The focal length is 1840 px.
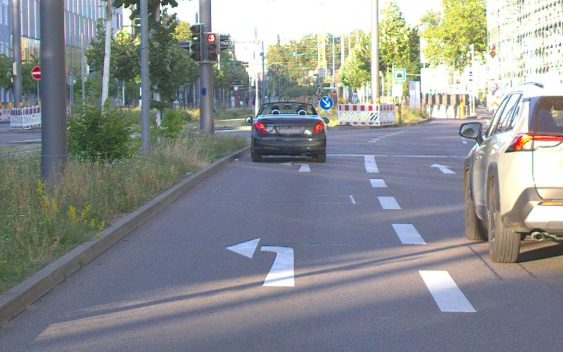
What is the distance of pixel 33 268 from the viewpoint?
14.4 metres

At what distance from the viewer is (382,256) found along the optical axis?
17.8m

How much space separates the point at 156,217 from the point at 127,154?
7.07 m

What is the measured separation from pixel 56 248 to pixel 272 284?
233 centimetres

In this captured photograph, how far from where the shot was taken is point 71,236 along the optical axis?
56.6ft

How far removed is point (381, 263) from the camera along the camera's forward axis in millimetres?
17075

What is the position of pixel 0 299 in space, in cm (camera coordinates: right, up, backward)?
(-181, -79, -1189)

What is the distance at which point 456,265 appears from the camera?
1693 cm

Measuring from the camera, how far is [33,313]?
12508mm

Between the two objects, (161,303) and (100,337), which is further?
(161,303)

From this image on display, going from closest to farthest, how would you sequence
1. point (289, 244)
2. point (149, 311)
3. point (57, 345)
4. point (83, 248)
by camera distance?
point (57, 345)
point (149, 311)
point (83, 248)
point (289, 244)

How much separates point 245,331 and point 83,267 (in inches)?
137

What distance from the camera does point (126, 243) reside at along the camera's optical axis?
728 inches

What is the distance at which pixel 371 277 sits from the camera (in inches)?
619

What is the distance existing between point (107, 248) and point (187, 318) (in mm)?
4186

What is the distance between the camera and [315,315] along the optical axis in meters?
12.9

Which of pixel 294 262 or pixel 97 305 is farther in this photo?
pixel 294 262

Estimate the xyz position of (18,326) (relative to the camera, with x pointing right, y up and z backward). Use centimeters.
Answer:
(-171, -97, -1201)

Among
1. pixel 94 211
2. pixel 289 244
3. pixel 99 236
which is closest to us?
pixel 99 236

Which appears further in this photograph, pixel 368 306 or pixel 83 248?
pixel 83 248

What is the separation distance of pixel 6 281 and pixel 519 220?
4.90 m

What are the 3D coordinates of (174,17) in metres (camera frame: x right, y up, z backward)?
(-2.26, 3.31, -38.70)

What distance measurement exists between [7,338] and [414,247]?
8019 millimetres
